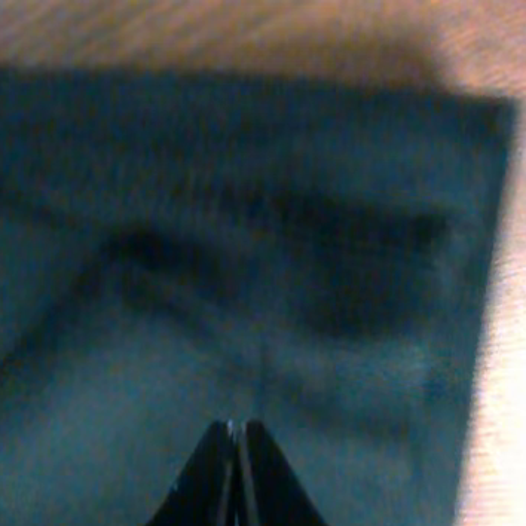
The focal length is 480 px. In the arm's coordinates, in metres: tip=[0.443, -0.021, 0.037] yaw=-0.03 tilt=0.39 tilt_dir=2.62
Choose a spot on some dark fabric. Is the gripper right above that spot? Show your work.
Dark fabric: at (64, 253)
Going straight down, the gripper lands at: (287, 359)
Error right in the picture ≈ -0.070 m
Error up in the picture ≈ 0.025 m
Picture right, in the arm's axes = (cos(yaw), sin(yaw)) = (cos(-0.03), sin(-0.03)) = (1.000, -0.030)
Picture up, in the arm's axes = (-sin(yaw), cos(yaw)) = (0.030, 1.000)
Move = error right × picture right + error up × picture up = -0.070 × (1.000, -0.030) + 0.025 × (0.030, 1.000) = (-0.069, 0.027) m
Goal = tip + move = (0.443, -0.021) + (-0.069, 0.027) = (0.374, 0.006) m
Distance to move = √((-0.069)² + 0.027²) = 0.074 m
Lined up (within 0.02 m)? 0.074 ≥ 0.02, so no
